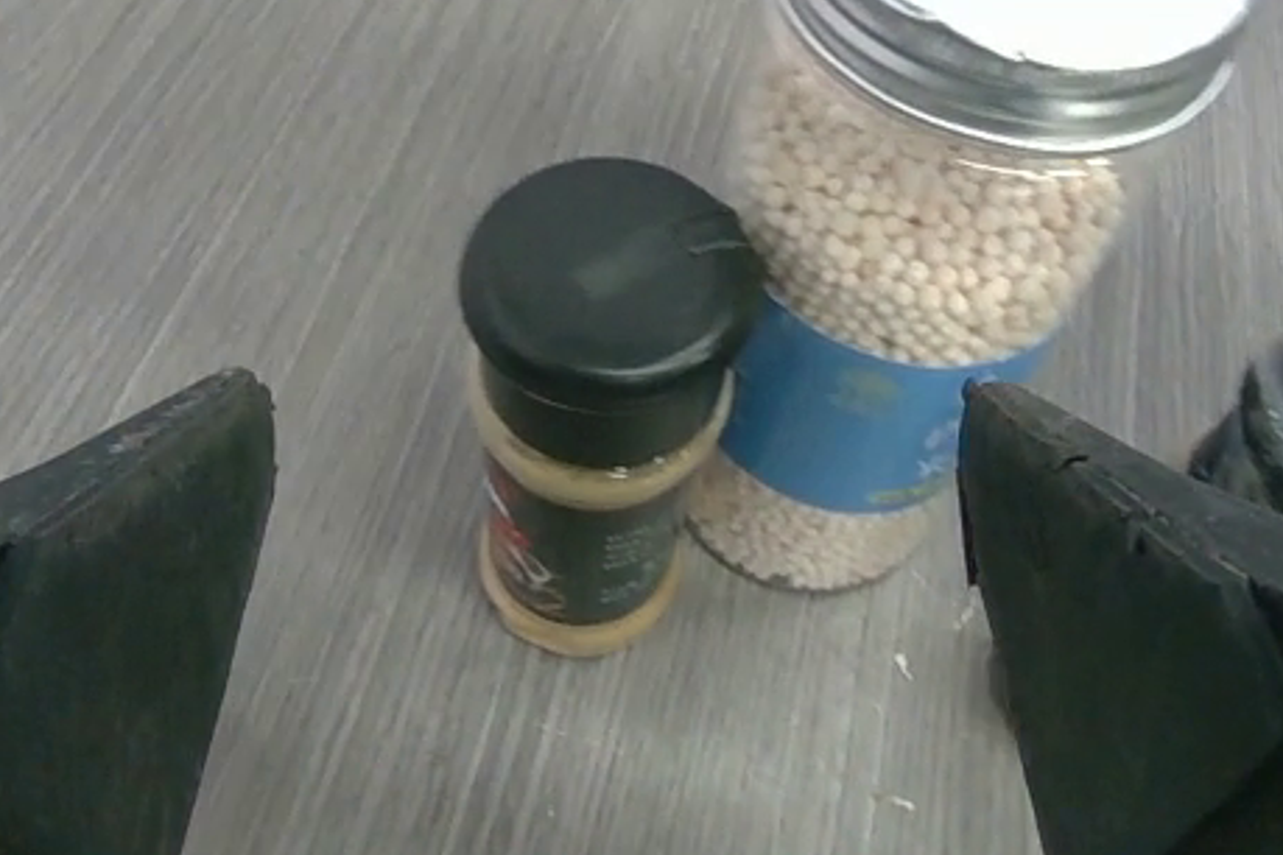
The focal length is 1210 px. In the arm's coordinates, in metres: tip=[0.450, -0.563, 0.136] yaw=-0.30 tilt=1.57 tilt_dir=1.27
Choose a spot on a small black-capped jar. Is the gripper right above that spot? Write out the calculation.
Small black-capped jar: pixel (613, 278)
Where the gripper would land: (611, 430)
Offset right in the image ≈ -0.001 m
Offset up in the image ≈ 0.019 m
Image right, in the arm's axes = (cos(yaw), sin(yaw)) = (cos(-0.30), sin(-0.30)) = (0.955, -0.296)
Image up, in the arm's axes = (-sin(yaw), cos(yaw)) = (0.296, 0.955)
Move = offset right × image right + offset up × image up = -0.001 × (0.955, -0.296) + 0.019 × (0.296, 0.955) = (0.005, 0.018) m
Goal = tip + move = (0.450, -0.563) + (0.005, 0.018) = (0.455, -0.545) m
Length of the move = √(0.005² + 0.018²) = 0.019 m
Lined up (within 0.02 m)? 0.019 < 0.02, so yes
